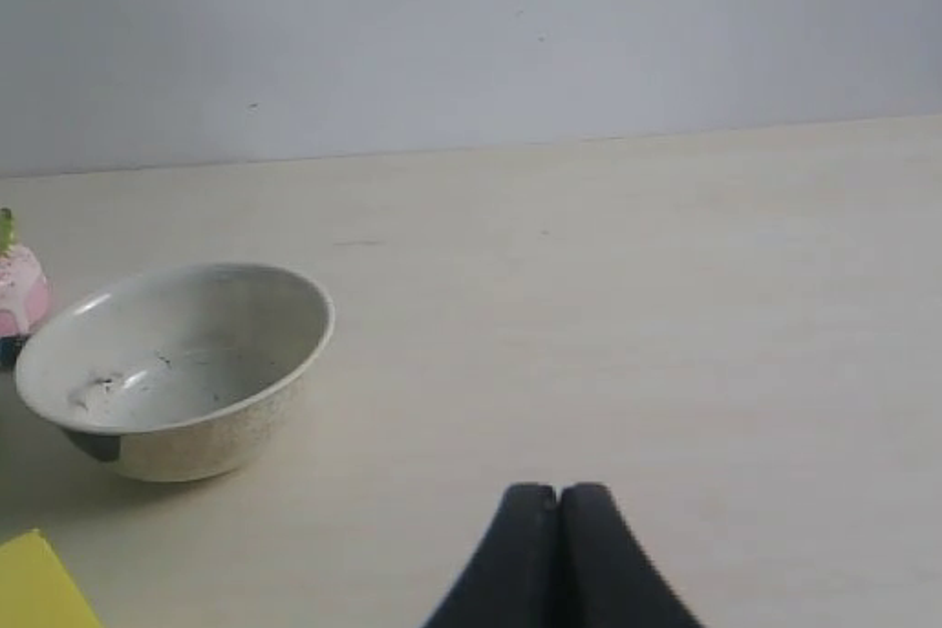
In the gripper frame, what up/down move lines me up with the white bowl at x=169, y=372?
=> 0.109m down
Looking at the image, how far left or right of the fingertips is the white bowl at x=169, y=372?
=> 0.179m left
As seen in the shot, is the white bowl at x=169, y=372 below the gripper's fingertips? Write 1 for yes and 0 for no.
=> 0
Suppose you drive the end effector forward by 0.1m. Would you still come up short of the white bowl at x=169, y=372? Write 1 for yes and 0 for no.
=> 1
